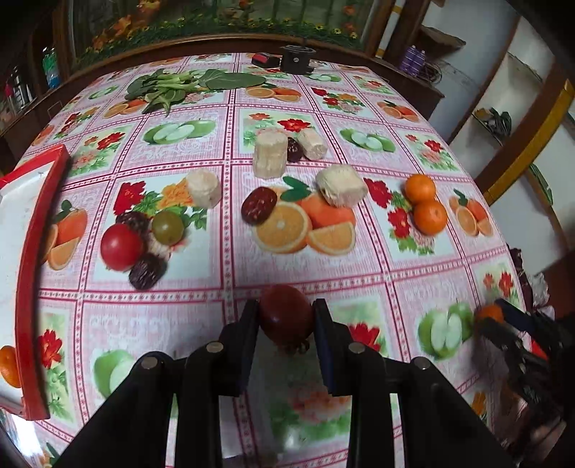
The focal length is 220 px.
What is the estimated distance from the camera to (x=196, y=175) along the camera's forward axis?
0.482ft

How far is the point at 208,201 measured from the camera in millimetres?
155

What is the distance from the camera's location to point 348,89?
34.5 centimetres

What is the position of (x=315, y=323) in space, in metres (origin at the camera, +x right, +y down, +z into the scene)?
(0.015, 0.037, 0.104)

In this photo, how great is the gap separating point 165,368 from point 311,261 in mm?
118

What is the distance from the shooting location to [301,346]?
12.8 cm

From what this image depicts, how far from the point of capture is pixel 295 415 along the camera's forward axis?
0.106 m

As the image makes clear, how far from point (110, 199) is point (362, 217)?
0.758 ft

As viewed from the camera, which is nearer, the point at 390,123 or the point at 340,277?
the point at 340,277

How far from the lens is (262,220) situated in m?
0.161

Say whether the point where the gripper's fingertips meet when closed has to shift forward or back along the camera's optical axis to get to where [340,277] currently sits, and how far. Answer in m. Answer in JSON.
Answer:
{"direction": "forward", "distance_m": 0.025}

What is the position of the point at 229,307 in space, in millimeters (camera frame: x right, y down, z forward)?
(-35, 37, 133)

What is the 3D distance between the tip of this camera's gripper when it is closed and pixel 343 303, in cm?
4.4

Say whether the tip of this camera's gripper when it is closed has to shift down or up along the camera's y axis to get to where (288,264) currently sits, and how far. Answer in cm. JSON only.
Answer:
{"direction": "up", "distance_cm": 2.3}

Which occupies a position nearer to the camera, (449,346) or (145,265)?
(145,265)

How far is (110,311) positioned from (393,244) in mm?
231

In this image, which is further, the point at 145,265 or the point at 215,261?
the point at 215,261

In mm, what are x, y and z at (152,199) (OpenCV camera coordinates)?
(-112, -41, 159)

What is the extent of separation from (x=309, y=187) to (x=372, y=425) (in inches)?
7.16

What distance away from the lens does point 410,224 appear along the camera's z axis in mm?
195

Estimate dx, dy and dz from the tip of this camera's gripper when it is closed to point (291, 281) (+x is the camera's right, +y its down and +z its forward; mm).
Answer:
(5, -12, 18)

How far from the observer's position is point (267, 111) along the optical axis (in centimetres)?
24.8

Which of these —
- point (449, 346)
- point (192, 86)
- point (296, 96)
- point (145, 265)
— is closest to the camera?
point (145, 265)

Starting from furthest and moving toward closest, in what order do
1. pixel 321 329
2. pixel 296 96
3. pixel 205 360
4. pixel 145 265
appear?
1. pixel 296 96
2. pixel 145 265
3. pixel 321 329
4. pixel 205 360

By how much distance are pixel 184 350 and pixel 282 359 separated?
0.061m

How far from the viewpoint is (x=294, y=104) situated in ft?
0.884

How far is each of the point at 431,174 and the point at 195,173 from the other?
288 mm
